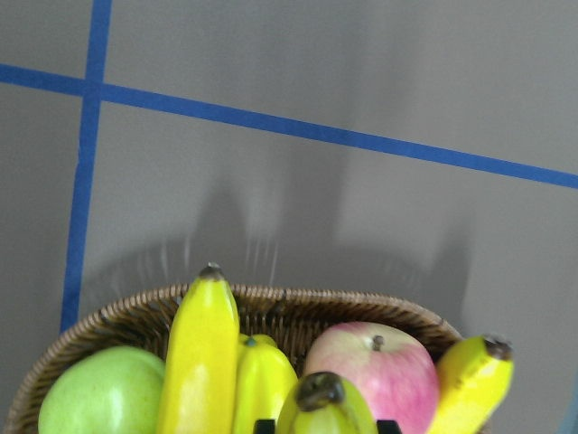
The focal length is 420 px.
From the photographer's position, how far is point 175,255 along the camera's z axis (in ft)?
0.892

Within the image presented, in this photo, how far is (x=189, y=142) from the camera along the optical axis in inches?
10.22

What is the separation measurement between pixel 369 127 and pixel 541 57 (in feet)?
0.435

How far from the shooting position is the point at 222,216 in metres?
0.272

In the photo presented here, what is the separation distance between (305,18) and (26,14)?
0.521ft

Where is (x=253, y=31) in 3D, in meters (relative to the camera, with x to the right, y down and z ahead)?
(-0.022, -0.112, 0.253)

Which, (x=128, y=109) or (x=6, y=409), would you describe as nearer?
(x=128, y=109)

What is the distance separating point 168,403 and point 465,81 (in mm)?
268

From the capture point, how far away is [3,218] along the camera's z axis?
249 millimetres

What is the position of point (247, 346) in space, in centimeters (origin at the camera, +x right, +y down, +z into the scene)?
(-2.4, 7.6, 24.1)

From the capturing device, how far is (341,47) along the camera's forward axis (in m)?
0.264

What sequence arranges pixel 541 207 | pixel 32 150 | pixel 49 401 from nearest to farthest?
1. pixel 49 401
2. pixel 32 150
3. pixel 541 207

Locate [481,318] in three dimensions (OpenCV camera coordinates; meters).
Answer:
(0.150, 0.080, 0.324)

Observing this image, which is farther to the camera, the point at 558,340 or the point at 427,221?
the point at 558,340

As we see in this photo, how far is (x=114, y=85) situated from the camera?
0.246 m

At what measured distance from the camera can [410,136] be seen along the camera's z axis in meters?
0.285

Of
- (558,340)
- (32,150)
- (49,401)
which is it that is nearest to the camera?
(49,401)

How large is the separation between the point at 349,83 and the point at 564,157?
17.5cm

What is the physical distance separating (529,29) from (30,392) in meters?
0.386

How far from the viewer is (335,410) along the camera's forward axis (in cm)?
13.7

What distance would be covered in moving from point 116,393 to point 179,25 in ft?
0.683

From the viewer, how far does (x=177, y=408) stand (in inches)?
7.96
